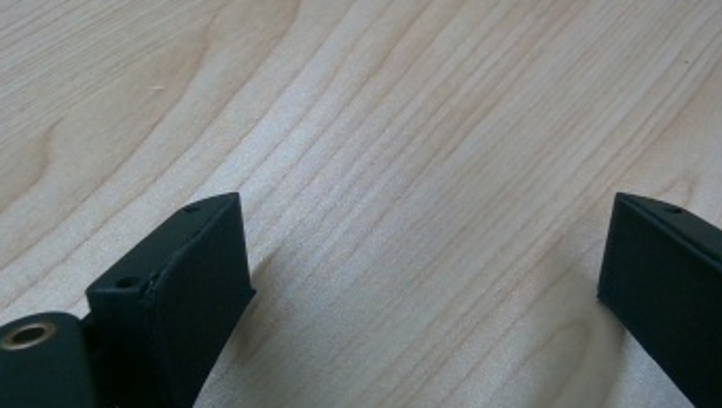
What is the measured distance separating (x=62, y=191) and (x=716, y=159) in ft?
0.561

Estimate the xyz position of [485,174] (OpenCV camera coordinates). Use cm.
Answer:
(3.2, -0.8, 11.7)

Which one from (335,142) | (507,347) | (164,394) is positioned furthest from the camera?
(335,142)

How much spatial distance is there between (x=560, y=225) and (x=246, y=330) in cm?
7.8

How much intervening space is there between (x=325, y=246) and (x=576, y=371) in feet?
0.205

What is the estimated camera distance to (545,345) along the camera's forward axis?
0.097 meters

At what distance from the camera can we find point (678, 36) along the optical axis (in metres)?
0.137

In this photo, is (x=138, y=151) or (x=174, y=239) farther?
(x=138, y=151)

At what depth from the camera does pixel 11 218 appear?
0.119m

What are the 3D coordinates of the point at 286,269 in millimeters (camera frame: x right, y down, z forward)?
(-17, 15, 109)

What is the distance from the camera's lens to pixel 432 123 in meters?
0.126

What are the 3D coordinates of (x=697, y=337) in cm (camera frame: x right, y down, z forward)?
(5.1, 2.0, 6.6)

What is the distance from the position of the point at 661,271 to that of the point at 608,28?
0.098 metres

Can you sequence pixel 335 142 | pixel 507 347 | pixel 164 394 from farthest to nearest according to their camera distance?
pixel 335 142, pixel 507 347, pixel 164 394

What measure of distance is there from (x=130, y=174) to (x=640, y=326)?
122mm

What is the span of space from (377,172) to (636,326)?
6.8cm

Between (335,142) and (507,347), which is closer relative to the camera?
(507,347)

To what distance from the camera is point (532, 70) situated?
13.3 cm

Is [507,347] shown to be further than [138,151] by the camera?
No

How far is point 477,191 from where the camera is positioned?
115mm

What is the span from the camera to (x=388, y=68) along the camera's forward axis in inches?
5.33

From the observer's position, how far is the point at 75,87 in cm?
13.7

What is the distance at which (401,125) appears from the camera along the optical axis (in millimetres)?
126
